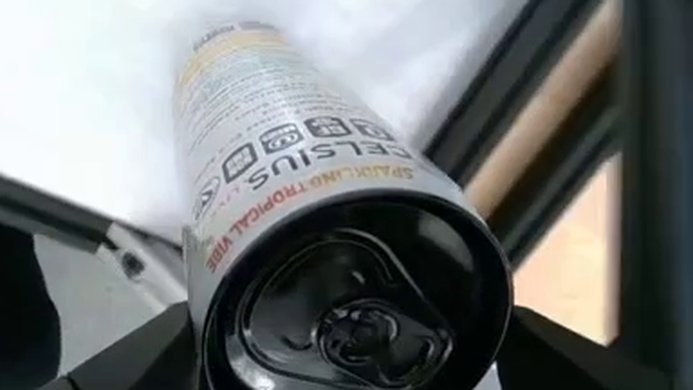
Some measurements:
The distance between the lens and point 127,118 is 0.226 m.
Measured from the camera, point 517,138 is 0.270 m away.
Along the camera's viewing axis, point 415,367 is 0.098 m out.
